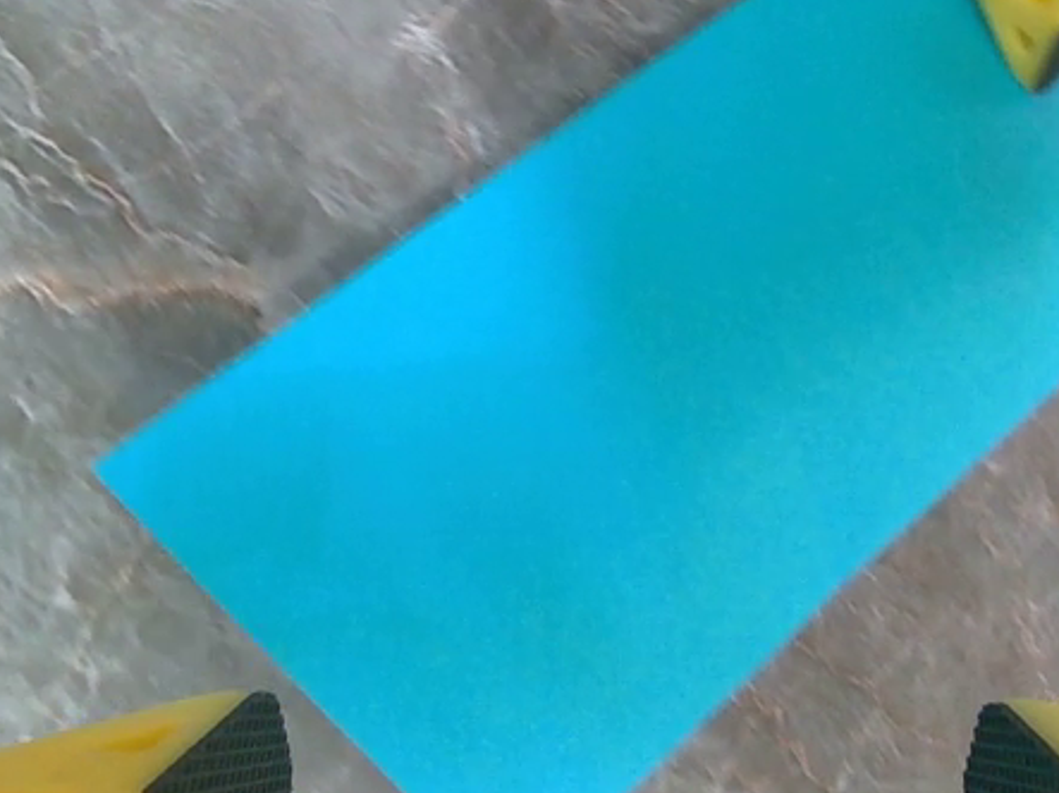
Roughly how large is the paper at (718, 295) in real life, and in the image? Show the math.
Actual size ≈ 15.1 cm
Opposite edges: (302, 687), (988, 42)
Size in the image = √((988 - 302)² + (687 - 42)²) = 942 px
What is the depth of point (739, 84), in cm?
14.4
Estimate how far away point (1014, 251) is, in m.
0.170
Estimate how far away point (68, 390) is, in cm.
11.7
